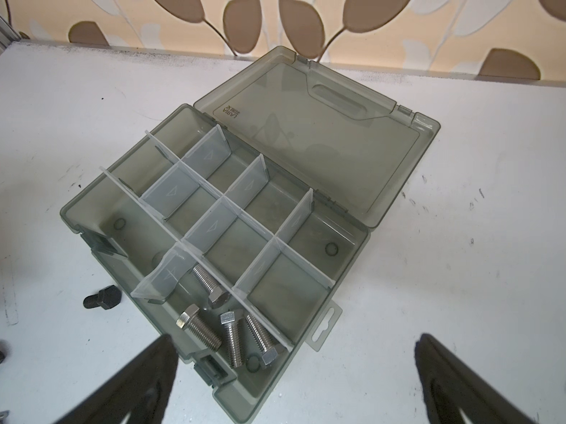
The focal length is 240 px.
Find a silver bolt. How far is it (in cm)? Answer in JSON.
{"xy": [190, 321], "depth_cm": 24.9}
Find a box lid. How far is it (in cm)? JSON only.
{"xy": [346, 140], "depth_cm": 35.1}
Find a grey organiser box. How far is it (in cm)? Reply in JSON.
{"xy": [259, 185], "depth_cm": 31.5}
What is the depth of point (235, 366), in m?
0.23
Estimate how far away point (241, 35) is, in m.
0.44
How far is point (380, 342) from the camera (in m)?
0.25
